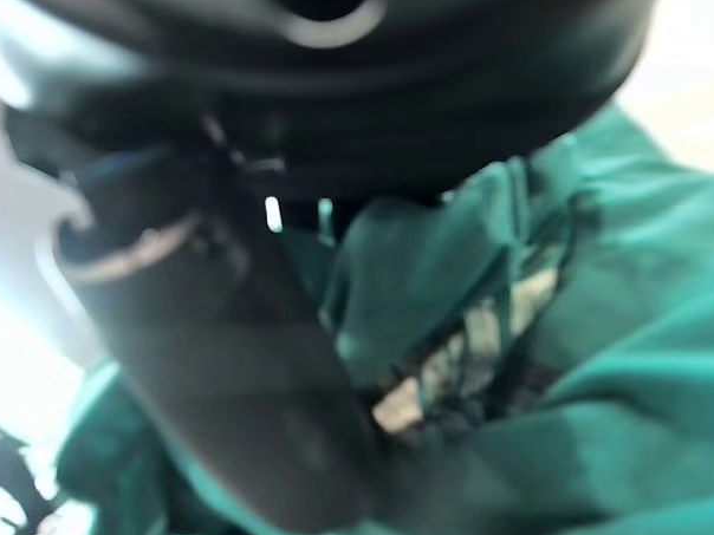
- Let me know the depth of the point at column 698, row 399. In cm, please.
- 7 centimetres
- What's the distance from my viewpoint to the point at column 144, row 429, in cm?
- 9 centimetres
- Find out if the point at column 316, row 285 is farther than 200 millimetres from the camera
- nope
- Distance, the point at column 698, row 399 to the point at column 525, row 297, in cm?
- 4 centimetres
